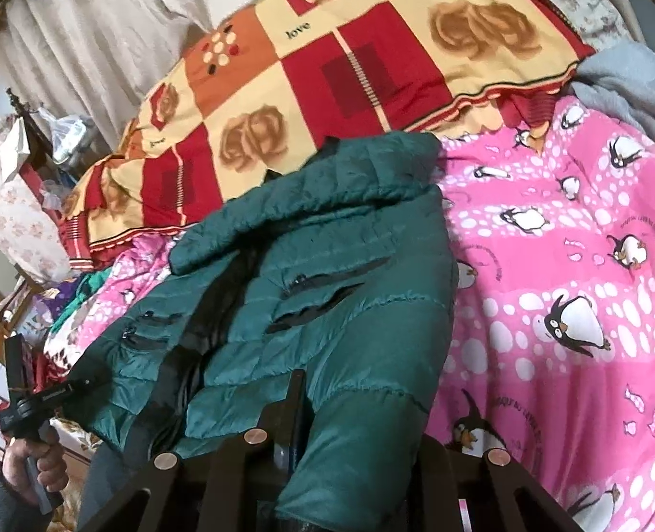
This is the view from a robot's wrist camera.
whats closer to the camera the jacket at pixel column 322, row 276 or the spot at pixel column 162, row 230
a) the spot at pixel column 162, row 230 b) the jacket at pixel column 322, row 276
b

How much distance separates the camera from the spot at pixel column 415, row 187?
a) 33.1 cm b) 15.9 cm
a

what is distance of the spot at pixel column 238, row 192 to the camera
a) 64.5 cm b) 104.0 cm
a

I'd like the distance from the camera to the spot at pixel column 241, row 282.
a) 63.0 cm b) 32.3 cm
b

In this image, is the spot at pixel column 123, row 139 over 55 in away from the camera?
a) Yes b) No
b

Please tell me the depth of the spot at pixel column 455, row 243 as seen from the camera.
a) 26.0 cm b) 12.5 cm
a

